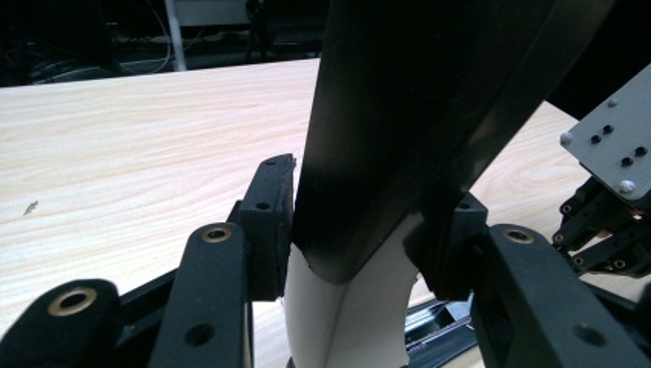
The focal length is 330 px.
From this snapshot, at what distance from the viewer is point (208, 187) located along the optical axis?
320 millimetres

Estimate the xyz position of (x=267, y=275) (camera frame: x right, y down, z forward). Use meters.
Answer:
(-0.014, 0.022, 0.082)

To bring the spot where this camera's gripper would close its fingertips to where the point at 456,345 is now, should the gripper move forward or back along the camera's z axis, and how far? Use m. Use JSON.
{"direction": "forward", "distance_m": 0.114}

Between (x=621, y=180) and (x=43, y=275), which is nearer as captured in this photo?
(x=621, y=180)

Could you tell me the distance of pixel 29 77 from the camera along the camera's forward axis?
1484mm

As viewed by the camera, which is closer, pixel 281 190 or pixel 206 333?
pixel 206 333

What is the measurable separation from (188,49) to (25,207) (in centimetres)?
182.6

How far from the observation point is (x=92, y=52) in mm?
1429

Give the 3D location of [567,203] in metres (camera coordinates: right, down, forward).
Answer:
(0.175, 0.014, 0.239)

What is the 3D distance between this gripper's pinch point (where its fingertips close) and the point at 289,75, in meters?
0.430

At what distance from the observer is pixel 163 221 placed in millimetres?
286

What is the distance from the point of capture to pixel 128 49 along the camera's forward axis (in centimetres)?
178.3

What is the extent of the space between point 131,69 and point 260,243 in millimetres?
1896

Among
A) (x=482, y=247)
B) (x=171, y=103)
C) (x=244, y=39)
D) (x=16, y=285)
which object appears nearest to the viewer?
(x=482, y=247)

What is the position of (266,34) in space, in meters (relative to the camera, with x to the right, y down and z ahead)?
(-0.211, -0.534, 1.184)

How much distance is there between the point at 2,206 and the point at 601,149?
0.438 metres

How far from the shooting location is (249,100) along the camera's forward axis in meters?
0.440

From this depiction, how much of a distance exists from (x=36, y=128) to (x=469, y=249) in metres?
0.450

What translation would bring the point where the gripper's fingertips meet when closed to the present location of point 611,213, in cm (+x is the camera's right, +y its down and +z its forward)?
(17.6, 1.8, 10.3)

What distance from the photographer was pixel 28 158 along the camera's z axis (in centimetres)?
32.2

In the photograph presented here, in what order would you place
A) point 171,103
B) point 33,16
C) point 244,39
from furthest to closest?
point 244,39
point 33,16
point 171,103

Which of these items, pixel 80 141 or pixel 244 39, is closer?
pixel 80 141

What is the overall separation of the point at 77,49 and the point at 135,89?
1435 mm

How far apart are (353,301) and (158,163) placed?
0.312 meters

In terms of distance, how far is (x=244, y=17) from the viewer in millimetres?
1581

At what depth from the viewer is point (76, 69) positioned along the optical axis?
1.560 meters

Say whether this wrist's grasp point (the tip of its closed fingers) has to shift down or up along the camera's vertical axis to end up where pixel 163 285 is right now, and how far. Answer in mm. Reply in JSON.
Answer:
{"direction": "down", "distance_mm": 20}
